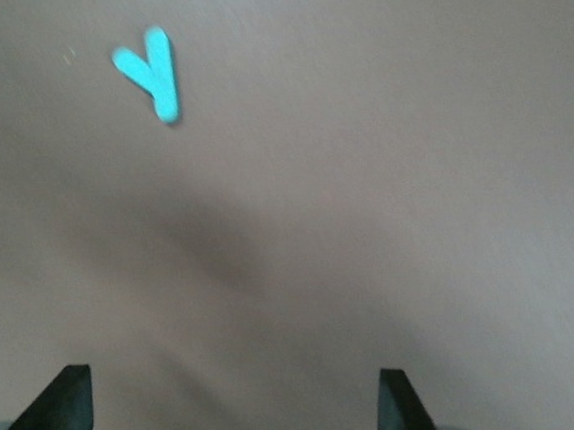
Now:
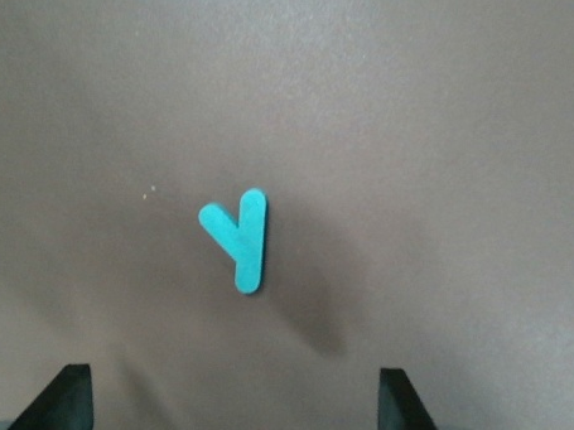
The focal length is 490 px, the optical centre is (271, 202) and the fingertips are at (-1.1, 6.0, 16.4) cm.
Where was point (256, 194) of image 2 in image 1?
[157, 31]
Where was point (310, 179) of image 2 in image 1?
[202, 11]
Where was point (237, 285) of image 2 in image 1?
[159, 115]
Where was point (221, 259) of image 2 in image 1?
[140, 95]
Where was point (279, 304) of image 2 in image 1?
[199, 128]
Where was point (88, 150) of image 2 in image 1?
[5, 26]
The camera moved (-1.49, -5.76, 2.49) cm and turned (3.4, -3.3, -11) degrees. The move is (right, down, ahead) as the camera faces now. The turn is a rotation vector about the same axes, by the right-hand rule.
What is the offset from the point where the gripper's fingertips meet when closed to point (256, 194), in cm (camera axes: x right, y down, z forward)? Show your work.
Same point in image 1: (157, 31)
Lens distortion: small
Corrected for the turn = (157, 31) rotated by (-3.4, 3.3, 11) degrees = (219, 49)
Shift in y = 49 - 194 = -145 px
Pixels from centre = 49 - 202 = -153 px
Depth = (focal length * move down - pixels from centre * move ahead) / shift = (490 * (-5.76) - (-153) * 2.49) / (-145) = (-2822.4 - (-380.97)) / (-145) = -2441.43 / (-145) = 16.8 cm
Right of the camera = (x - centre x) * depth / focal length = (256 - 271) * 16.8 / 490 = -0.5 cm
Down from the camera = (y - centre y) * depth / focal length = (194 - 202) * 16.8 / 490 = -0.3 cm
Offset = (right, down, depth) - fingertips = (-0.5, -0.3, 16.8) - (-1.1, 6.0, 16.4) = (0.6, -6.3, 0.4) cm
Between the fingers? no
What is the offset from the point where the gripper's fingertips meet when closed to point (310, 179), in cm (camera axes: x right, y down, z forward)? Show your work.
Same point in image 1: (202, 11)
Lens distortion: small
Corrected for the turn = (202, 11) rotated by (-3.4, 3.3, 11) degrees = (265, 38)
Shift in y = 38 - 179 = -141 px
Pixels from centre = 38 - 202 = -164 px
Depth = (focal length * move down - pixels from centre * move ahead) / shift = (490 * (-5.76) - (-164) * 2.49) / (-141) = (-2822.4 - (-408.36)) / (-141) = -2414.04 / (-141) = 17.1 cm
Right of the camera = (x - centre x) * depth / focal length = (310 - 271) * 17.1 / 490 = 1.4 cm
Down from the camera = (y - centre y) * depth / focal length = (179 - 202) * 17.1 / 490 = -0.8 cm
Offset = (right, down, depth) - fingertips = (1.4, -0.8, 17.1) - (-1.1, 6.0, 16.4) = (2.5, -6.8, 0.7) cm
Between the fingers? no
